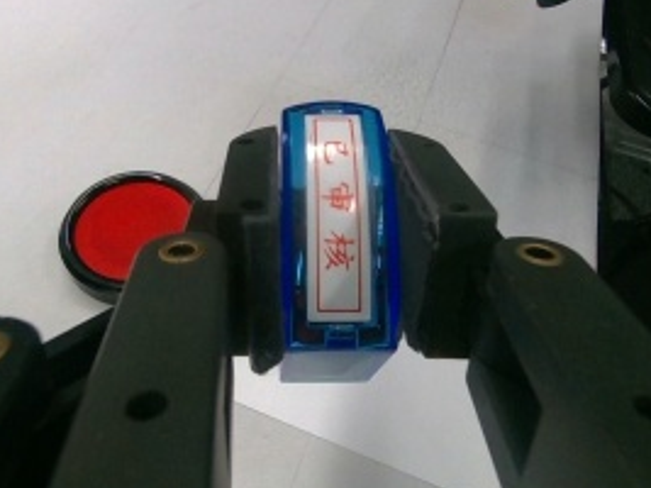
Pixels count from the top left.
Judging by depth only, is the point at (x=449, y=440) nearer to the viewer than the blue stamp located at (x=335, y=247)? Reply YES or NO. NO
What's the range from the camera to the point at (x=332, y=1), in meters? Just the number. 0.387
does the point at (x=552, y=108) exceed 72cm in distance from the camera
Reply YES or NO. NO
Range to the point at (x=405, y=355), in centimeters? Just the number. 23.5
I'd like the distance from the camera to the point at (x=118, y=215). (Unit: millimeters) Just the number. 243
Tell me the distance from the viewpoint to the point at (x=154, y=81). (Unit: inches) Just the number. 12.5
